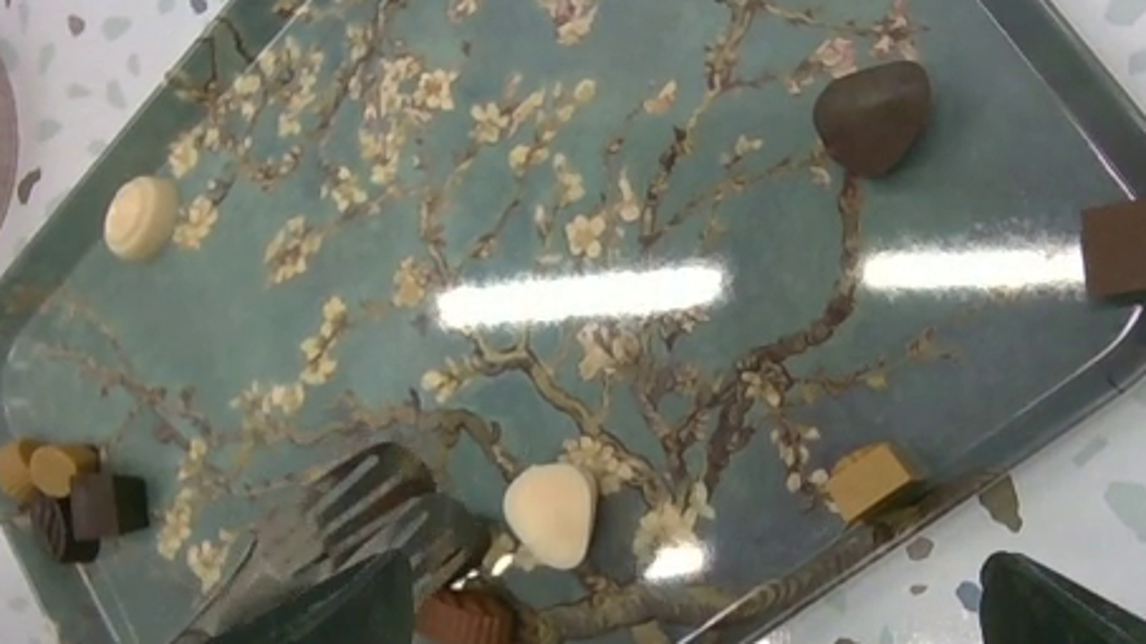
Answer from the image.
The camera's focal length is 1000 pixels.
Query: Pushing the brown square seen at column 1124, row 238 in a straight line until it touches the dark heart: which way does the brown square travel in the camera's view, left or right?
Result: left
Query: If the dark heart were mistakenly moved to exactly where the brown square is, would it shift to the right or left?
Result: right
